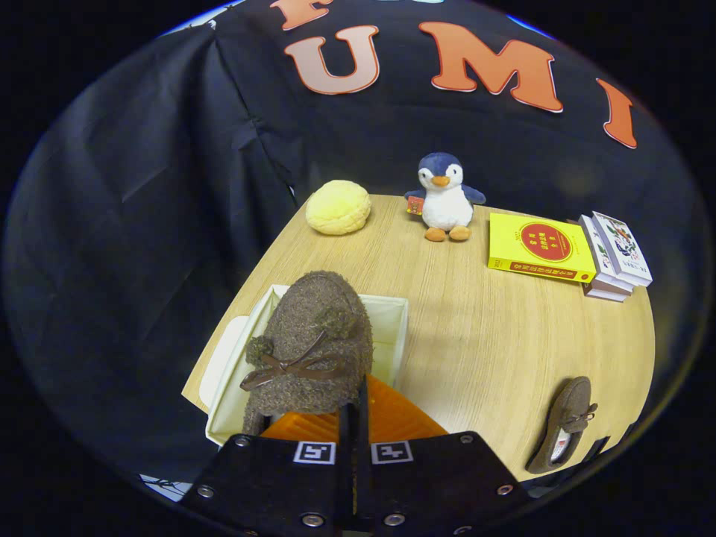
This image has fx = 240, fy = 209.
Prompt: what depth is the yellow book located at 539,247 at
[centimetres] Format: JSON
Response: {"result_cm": 43.3}

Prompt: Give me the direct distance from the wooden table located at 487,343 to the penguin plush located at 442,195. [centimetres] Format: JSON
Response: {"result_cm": 37.0}

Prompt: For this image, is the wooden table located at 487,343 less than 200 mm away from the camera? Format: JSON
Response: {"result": false}

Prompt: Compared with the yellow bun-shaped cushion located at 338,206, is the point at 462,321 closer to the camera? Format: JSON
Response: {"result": true}

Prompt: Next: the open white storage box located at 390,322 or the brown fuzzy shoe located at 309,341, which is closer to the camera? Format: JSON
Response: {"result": "brown fuzzy shoe"}

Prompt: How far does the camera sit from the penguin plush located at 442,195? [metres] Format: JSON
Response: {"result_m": 0.512}

